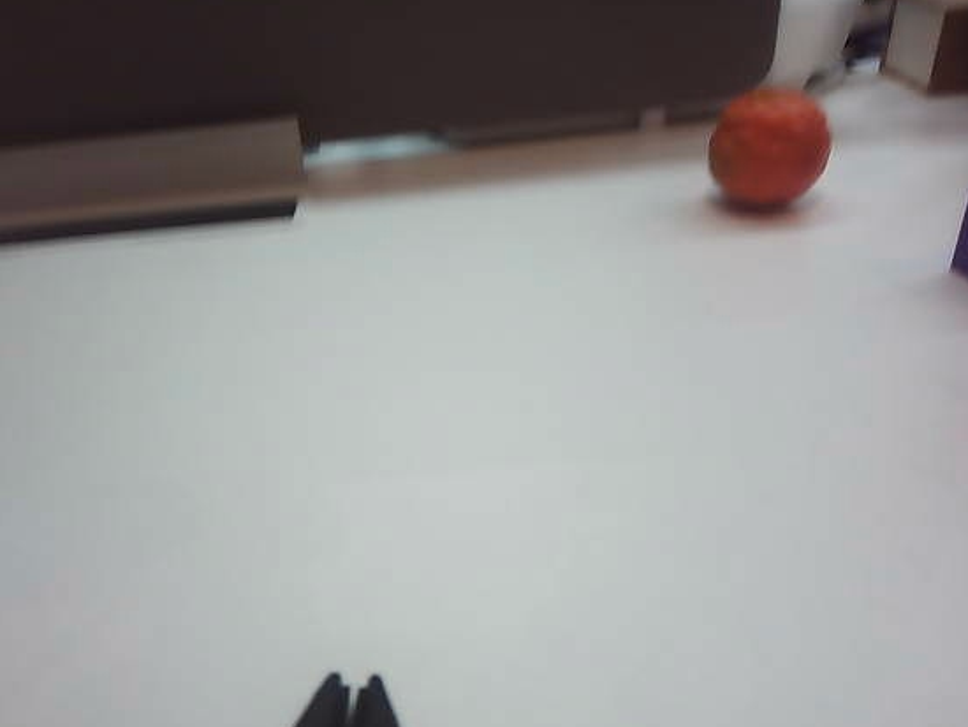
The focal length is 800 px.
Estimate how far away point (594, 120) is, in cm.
75.1
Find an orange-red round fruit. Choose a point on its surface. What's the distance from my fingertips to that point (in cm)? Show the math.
Where the fingertips would meet: pixel (355, 708), depth ≈ 9.6 cm
Orange-red round fruit: pixel (770, 143), depth ≈ 52.8 cm
Forward = object depth - fingertip depth = 52.8 - 9.6 = 43.2 cm
Right of the fingertips ≈ 23.1 cm
Down from the fingertips ≈ -20.4 cm
Straight-line distance = √(forward² + right² + down²) = √(43.2² + 23.1² + (-20.4)²) = 53.1 cm
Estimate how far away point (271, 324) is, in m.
0.501
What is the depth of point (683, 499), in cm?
33.1
